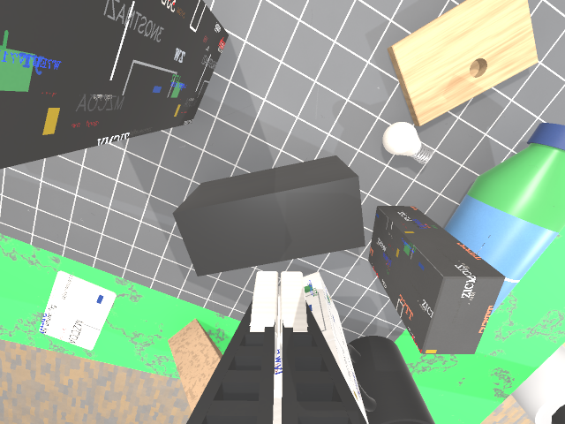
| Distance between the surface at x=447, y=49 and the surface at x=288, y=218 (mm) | 150 mm |
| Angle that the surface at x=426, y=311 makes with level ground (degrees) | 90° |
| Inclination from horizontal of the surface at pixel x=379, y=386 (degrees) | 90° |
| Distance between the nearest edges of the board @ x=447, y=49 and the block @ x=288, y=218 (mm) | 60 mm |
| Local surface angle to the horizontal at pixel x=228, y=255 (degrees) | 0° |
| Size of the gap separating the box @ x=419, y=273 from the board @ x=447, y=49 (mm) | 64 mm |
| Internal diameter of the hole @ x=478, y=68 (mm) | 11 mm |
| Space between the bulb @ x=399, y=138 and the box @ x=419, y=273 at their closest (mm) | 38 mm |
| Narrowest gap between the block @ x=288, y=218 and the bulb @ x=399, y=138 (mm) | 33 mm |
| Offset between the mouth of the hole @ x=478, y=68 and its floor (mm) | 7 mm |
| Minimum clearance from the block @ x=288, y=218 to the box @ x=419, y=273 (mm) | 28 mm |
